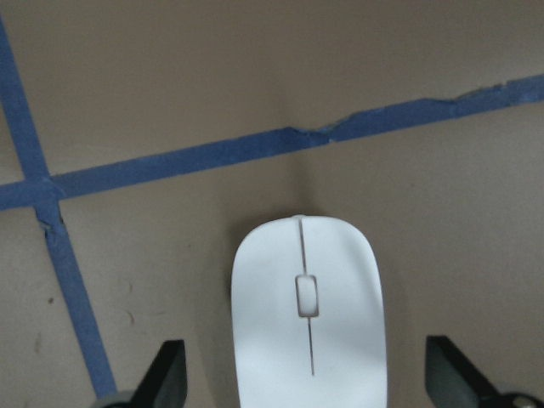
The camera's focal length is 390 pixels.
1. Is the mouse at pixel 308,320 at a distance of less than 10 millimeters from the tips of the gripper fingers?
No.
